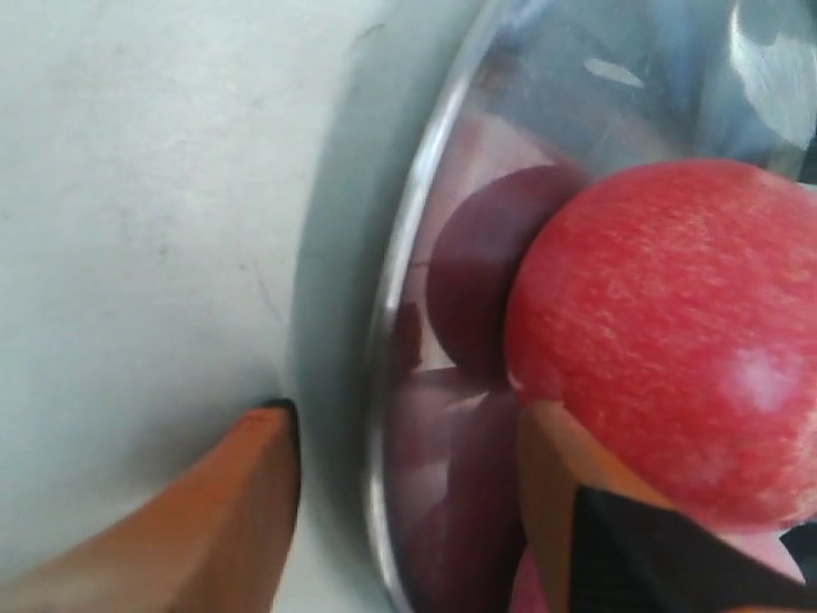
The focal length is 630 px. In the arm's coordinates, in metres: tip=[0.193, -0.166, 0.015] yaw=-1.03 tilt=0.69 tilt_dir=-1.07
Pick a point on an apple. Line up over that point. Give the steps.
Apple: at (664, 332)
Spot straight below the gripper: (376, 416)
Gap right in the image ≈ 0.038 m
Gap up in the image ≈ 0.021 m
Image right, in the arm's axes = (cos(yaw), sin(yaw)) = (cos(-1.03), sin(-1.03)) = (0.515, -0.857)
Image up, in the arm's axes = (-sin(yaw), cos(yaw)) = (0.857, 0.515)
Move = gap right · image right + gap up · image up = 0.038 · (0.515, -0.857) + 0.021 · (0.857, 0.515) = (0.038, -0.022) m
Goal = tip + move = (0.193, -0.166) + (0.038, -0.022) = (0.231, -0.188) m
Distance to move = √(0.038² + (-0.022)²) = 0.044 m
Lined up to begin with (within 0.02 m)? 0.044 ≥ 0.02, so no
